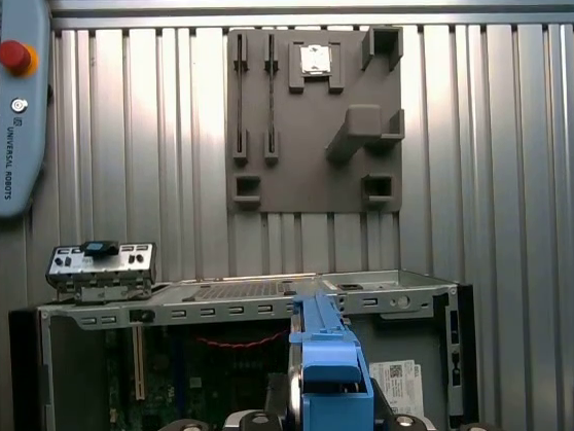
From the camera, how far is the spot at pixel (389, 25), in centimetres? approx. 50.7 cm
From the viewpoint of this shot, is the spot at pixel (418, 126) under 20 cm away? nope
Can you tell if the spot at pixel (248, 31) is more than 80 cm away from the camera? nope
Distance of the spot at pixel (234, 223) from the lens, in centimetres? approx. 48.7 cm
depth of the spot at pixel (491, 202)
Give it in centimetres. approx. 49.7 cm
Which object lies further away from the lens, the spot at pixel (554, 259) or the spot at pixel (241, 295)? the spot at pixel (554, 259)
